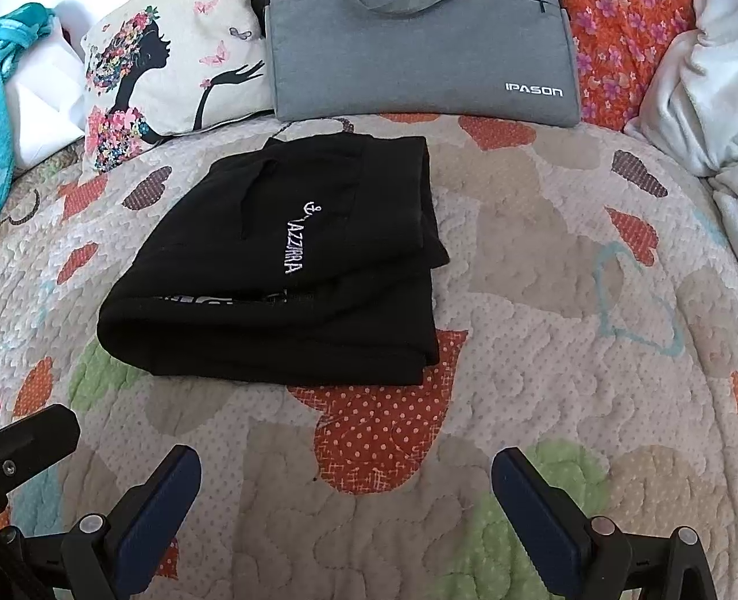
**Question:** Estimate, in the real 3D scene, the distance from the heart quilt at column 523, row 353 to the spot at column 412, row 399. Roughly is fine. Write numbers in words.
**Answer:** six centimetres

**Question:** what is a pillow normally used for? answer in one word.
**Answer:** resting

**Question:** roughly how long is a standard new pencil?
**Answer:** a standard new pencil is about 19 centimeters long.

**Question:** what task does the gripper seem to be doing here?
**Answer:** folding a black garment

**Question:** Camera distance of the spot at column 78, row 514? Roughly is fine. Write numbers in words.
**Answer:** twelve centimetres

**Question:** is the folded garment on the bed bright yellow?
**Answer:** no, the folded garment is black.

